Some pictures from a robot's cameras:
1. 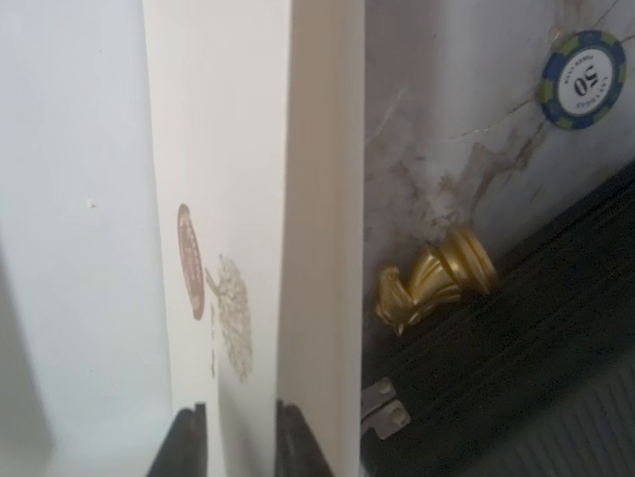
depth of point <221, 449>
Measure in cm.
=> approximately 10.9 cm
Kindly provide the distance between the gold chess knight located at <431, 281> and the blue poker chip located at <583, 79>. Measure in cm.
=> approximately 10.5 cm
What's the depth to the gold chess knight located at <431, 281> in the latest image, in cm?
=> approximately 20.6 cm
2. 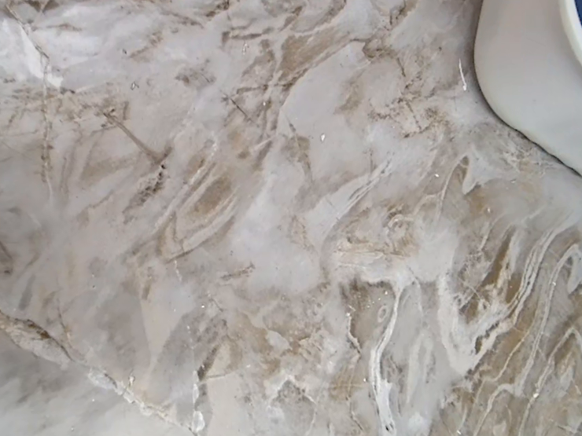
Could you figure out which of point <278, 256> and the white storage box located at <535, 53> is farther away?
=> the white storage box located at <535, 53>
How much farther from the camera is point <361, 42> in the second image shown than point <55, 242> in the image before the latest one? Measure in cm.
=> 16.3 cm
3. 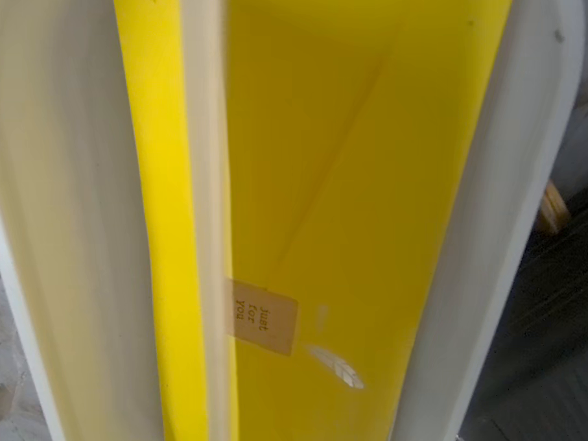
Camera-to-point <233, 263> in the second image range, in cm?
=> approximately 25.2 cm
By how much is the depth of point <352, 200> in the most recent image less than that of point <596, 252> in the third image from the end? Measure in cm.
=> 6.7 cm
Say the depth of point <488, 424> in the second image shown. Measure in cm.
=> approximately 31.6 cm
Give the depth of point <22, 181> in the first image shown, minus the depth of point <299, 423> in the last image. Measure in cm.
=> -3.4 cm
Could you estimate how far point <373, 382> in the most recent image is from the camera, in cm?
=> approximately 16.5 cm
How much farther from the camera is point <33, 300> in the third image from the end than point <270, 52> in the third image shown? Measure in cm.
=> 3.5 cm
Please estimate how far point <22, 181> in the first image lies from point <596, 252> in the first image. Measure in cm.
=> approximately 23.0 cm
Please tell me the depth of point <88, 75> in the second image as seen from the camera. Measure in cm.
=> approximately 23.1 cm
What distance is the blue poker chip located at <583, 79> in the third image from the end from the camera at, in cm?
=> approximately 20.9 cm
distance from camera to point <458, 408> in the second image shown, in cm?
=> approximately 30.7 cm
